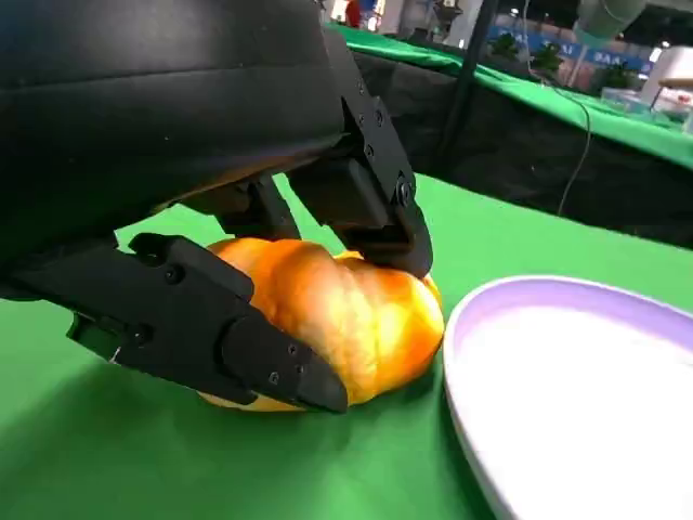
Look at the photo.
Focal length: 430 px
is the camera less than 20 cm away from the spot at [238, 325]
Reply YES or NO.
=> YES
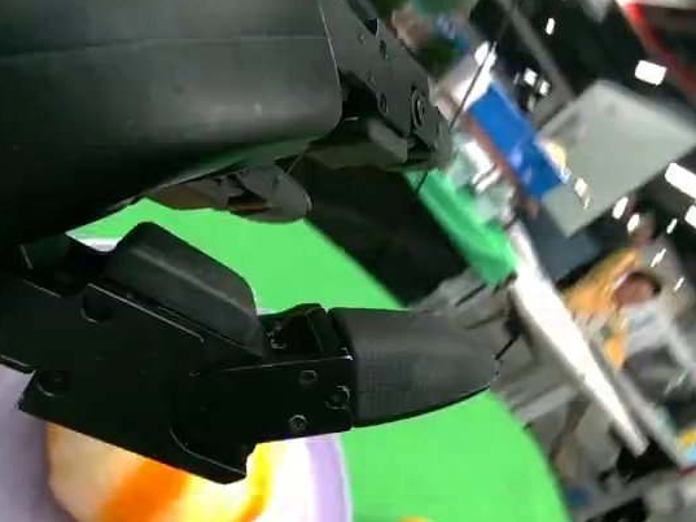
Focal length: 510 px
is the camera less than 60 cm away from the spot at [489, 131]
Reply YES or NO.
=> NO
